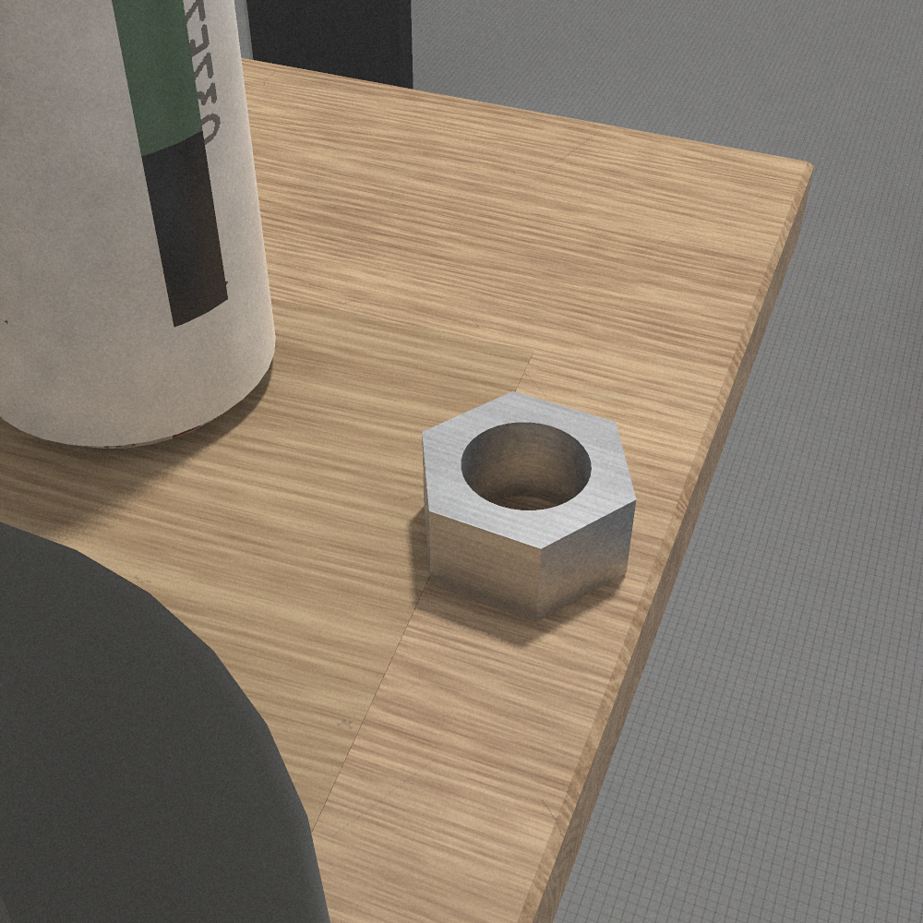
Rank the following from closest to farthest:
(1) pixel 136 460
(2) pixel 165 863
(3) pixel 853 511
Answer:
(2) pixel 165 863 < (1) pixel 136 460 < (3) pixel 853 511

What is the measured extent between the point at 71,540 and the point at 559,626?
0.327 ft

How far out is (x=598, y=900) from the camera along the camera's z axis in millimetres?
1202

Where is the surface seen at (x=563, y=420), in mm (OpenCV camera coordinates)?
(20, -8, 246)

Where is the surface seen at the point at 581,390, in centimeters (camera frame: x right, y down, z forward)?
(2.8, -1.6, 28.5)

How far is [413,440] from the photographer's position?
272mm

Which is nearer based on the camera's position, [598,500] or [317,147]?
[598,500]

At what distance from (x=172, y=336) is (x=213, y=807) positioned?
0.334ft

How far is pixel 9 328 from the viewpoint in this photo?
9.58 inches

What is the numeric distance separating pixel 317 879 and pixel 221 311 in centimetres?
12.5

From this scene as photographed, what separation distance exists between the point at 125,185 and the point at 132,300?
2.4cm

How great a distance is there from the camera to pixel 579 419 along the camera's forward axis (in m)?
0.246

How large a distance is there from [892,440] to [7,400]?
5.243 ft

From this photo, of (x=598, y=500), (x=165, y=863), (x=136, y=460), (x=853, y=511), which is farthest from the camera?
(x=853, y=511)

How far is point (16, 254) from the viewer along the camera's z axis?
0.754 ft

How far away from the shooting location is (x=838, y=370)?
181.7 centimetres

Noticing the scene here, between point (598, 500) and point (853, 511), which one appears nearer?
point (598, 500)

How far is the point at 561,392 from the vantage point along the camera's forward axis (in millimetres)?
285

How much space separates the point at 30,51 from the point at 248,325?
7.7 cm

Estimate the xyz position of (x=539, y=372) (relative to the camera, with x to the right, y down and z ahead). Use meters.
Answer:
(0.018, -0.021, 0.290)

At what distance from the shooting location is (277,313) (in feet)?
1.007

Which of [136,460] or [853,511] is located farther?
[853,511]

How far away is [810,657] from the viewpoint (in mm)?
1423
